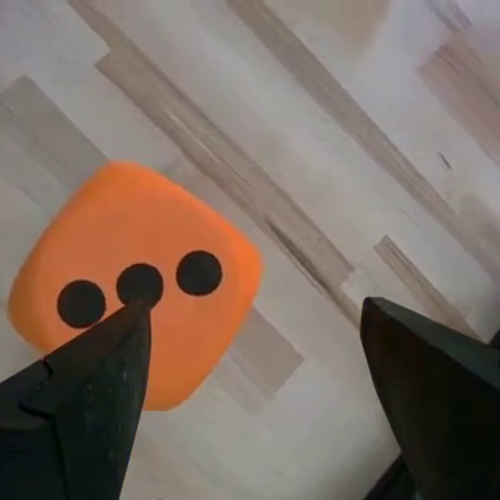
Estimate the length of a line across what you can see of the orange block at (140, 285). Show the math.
True size ≈ 7.7 cm
Edge pixels: (47, 230), (231, 340)
Size in the image = √((231 - 47)² + (340 - 230)²) = 214 px
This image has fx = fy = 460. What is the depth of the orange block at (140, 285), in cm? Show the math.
Distance = focal length × true size / size in the image = 460 × 7.7 / 214 = 16.6 cm
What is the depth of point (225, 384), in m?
0.250
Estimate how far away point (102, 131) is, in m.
0.244
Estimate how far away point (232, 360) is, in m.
0.251
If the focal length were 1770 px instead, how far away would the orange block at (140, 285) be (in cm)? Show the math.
Distance = focal length × true size / size in the image = 1770 × 7.7 / 214 = 63.7 cm
